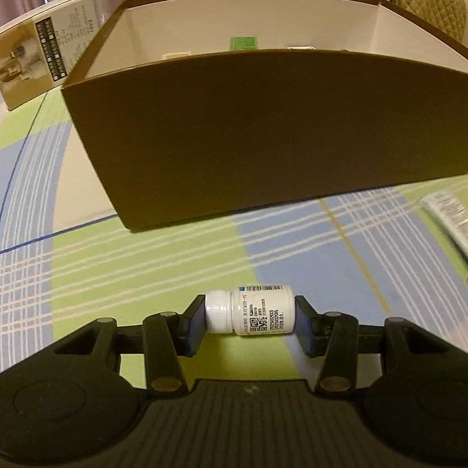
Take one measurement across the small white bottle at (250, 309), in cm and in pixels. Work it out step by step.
Actual size ≈ 2.5 cm
Edges: (249, 285), (251, 334)
Apparent size = √((251 − 249)² + (334 − 285)²) = 49 px
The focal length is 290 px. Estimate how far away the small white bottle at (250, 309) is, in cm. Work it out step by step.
Distance from the camera = focal length × actual size / apparent size = 290 × 2.5 / 49 = 14.8 cm
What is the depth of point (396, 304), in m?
0.17
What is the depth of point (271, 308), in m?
0.14
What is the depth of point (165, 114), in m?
0.13
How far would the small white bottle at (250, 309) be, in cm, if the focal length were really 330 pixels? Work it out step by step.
Distance from the camera = focal length × actual size / apparent size = 330 × 2.5 / 49 = 16.8 cm
